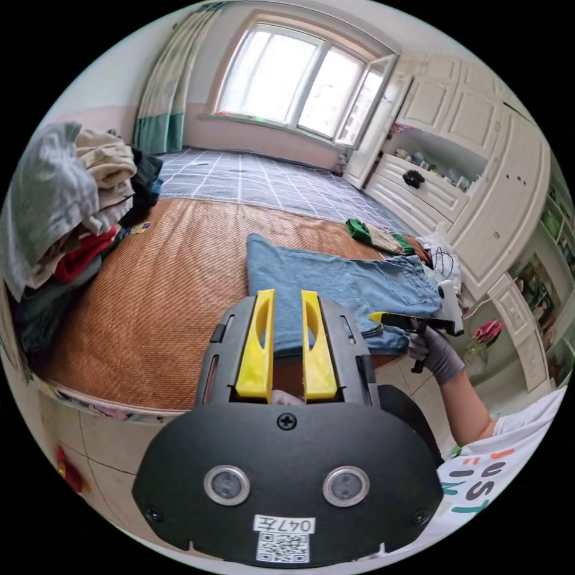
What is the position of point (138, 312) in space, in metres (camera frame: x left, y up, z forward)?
(0.619, -0.077, 0.522)

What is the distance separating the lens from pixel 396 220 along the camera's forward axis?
263.6cm

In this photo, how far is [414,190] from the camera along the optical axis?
2.180 meters

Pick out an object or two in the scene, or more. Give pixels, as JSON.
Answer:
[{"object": "woven mat", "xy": [168, 287]}]

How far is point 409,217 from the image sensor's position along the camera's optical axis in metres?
2.384

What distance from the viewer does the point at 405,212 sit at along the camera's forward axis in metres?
2.430

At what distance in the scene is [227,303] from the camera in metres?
0.698

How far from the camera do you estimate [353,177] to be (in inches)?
131.57

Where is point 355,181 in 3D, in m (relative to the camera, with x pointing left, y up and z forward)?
(-1.540, 2.647, 3.284)

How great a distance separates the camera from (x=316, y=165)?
3801 mm

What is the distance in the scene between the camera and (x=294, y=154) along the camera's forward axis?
3.524 m
